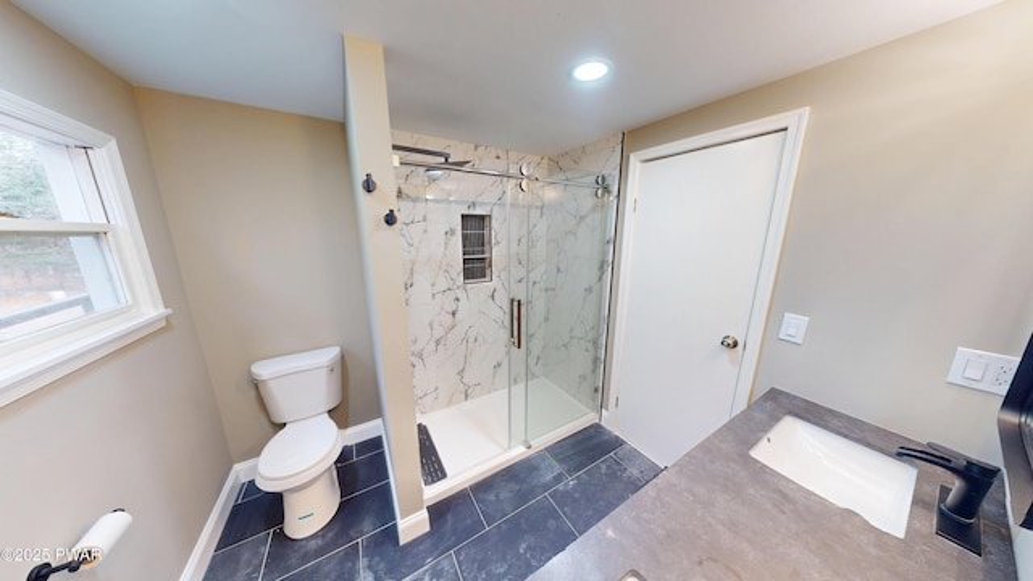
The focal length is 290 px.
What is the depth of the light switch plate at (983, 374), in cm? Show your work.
Edge pixels: (951, 362), (1012, 378)
Real size ≈ 20.5 cm
Size in pixels = √((1012 − 951)² + (378 − 362)²) = 63 px
Distance from the camera = focal length × real size ÷ size in pixels = 290 × 20.5 ÷ 63 = 94.4 cm
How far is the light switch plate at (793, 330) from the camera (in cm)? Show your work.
Edge pixels: (797, 314), (789, 342)
Real size ≈ 13.6 cm
Size in pixels = √((797 − 789)² + (342 − 314)²) = 29 px
Distance from the camera = focal length × real size ÷ size in pixels = 290 × 13.6 ÷ 29 = 136.0 cm
